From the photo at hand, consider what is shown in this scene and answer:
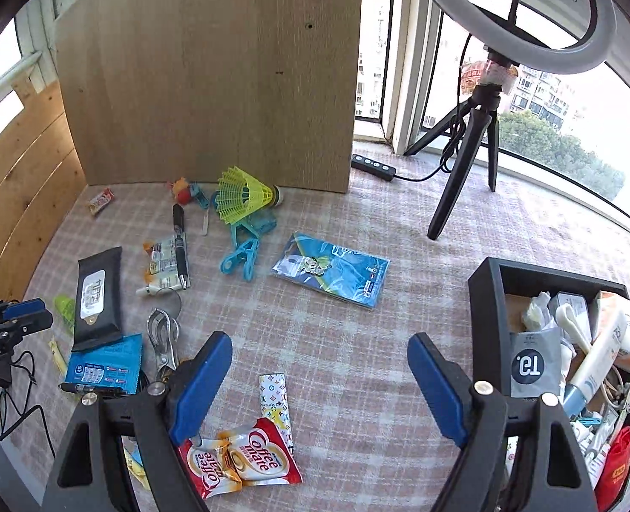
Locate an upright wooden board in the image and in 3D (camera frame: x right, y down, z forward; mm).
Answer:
(208, 78), at (-118, -197, 223)

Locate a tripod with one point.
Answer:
(466, 149)

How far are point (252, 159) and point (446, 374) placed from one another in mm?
302

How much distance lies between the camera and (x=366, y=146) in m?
0.368

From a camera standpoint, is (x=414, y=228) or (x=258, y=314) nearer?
(x=258, y=314)

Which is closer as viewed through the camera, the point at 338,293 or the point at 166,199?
the point at 338,293

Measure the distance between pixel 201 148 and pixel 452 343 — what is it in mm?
359

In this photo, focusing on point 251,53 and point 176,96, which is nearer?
point 251,53

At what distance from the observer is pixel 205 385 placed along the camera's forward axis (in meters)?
0.076

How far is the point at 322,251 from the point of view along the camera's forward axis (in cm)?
26.0

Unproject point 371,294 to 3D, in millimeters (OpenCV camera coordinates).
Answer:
(51, 35, 232)

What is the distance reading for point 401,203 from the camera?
29.9 cm

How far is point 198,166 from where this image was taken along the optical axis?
318 mm

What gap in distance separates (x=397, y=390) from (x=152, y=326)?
23.5 cm

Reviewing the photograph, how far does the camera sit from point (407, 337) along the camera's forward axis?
8.33 inches

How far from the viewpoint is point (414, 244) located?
0.265 metres

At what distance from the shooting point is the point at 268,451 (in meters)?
0.154

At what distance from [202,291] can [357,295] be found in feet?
0.497

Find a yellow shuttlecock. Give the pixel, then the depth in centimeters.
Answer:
(240,194), 28.8 centimeters

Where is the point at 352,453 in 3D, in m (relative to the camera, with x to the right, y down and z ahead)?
(0.029, 0.153, 0.160)

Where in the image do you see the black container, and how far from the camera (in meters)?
(489, 304), 0.186 meters

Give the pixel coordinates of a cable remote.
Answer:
(372,167)

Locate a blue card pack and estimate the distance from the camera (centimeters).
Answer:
(330, 269), 24.8 centimeters
